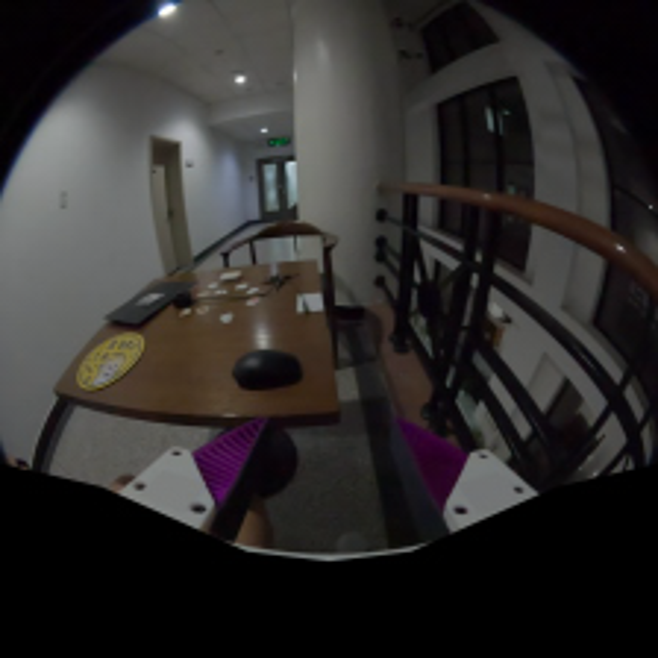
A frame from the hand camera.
depth of the surface at [204, 468] ... 0.09 m
the long wooden table at [192, 353] camera distance ... 0.46 m
the white pillar at [345, 148] vs the wooden handrail at [533, 212] farther ... the white pillar
